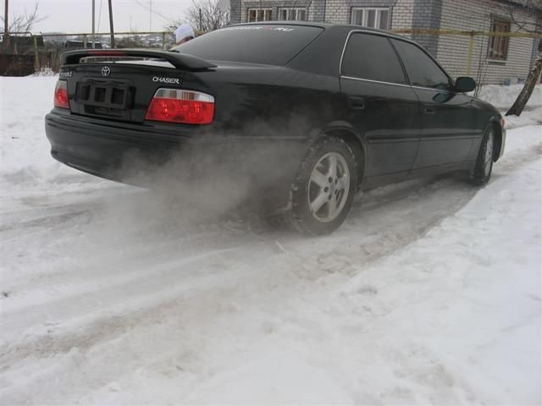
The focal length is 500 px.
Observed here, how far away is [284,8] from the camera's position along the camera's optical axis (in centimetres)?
1692

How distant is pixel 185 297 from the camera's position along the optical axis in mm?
2730

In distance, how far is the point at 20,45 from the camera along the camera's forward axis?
20422mm

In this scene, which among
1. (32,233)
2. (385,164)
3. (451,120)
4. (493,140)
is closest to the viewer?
(32,233)

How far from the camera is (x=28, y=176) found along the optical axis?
492 centimetres

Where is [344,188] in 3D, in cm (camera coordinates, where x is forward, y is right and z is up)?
(384, 56, 11)

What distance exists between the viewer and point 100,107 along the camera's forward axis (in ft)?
10.7

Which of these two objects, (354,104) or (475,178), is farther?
(475,178)

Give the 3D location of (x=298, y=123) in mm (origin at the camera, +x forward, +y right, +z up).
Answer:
(3357, 185, 533)

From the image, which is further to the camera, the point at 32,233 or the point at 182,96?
the point at 32,233

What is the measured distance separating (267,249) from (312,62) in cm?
137

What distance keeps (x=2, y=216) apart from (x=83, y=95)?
121 cm

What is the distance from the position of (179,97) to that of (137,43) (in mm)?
19030

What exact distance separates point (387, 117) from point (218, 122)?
168 cm

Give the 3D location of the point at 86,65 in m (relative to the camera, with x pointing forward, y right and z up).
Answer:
(3.34, -1.23, 0.92)

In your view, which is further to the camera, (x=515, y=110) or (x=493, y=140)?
(x=515, y=110)

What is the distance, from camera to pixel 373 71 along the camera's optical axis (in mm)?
4043

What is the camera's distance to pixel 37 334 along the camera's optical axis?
2303 mm

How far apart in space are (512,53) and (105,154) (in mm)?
21061

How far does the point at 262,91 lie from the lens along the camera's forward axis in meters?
3.14

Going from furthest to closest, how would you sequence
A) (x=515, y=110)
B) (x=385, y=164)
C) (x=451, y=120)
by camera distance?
(x=515, y=110) → (x=451, y=120) → (x=385, y=164)

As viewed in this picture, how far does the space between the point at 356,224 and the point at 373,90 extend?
3.60 ft

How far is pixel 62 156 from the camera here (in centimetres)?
358
